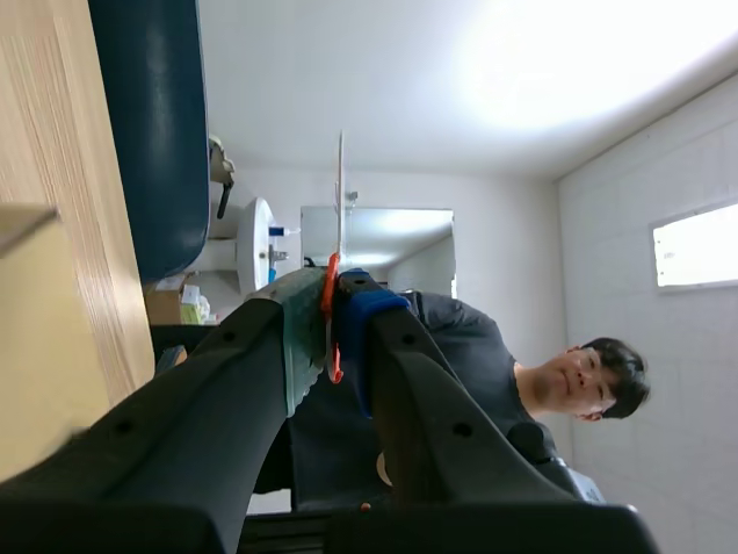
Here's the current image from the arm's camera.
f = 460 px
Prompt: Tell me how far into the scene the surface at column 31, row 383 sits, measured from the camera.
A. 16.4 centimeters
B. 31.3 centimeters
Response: A

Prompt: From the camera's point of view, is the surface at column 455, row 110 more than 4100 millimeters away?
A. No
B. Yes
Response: A

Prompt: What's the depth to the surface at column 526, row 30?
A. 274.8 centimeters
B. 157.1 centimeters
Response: B

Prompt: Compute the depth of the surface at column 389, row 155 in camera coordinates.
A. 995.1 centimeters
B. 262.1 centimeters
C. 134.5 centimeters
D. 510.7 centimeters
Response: B

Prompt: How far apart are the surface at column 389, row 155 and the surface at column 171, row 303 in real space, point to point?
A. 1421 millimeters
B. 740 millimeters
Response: A

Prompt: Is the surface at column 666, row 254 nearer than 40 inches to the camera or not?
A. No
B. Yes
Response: A

